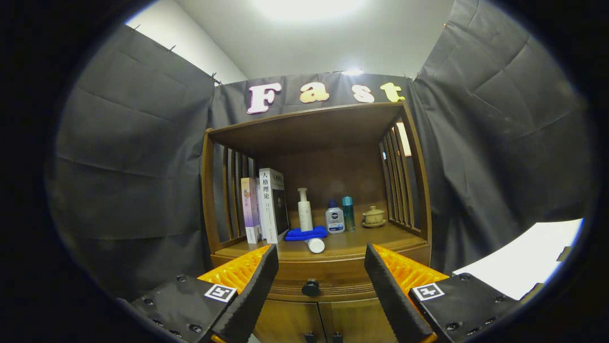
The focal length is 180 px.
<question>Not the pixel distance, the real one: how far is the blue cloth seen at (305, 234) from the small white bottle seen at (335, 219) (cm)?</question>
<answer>The distance of the blue cloth seen at (305, 234) from the small white bottle seen at (335, 219) is about 11.7 cm.</answer>
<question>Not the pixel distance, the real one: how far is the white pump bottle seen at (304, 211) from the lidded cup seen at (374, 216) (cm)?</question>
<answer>The distance of the white pump bottle seen at (304, 211) from the lidded cup seen at (374, 216) is about 24.0 cm.</answer>
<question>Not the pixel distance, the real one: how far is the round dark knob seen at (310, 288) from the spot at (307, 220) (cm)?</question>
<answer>The distance of the round dark knob seen at (310, 288) from the spot at (307, 220) is about 31.3 cm.</answer>
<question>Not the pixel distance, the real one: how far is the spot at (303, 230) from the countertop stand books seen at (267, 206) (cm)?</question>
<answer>The distance of the spot at (303, 230) from the countertop stand books seen at (267, 206) is about 16.2 cm.</answer>
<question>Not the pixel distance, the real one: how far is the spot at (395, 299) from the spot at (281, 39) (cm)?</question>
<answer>The distance of the spot at (395, 299) from the spot at (281, 39) is about 340.6 cm.</answer>
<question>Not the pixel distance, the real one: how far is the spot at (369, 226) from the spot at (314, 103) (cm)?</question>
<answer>The distance of the spot at (369, 226) from the spot at (314, 103) is about 133.4 cm.</answer>
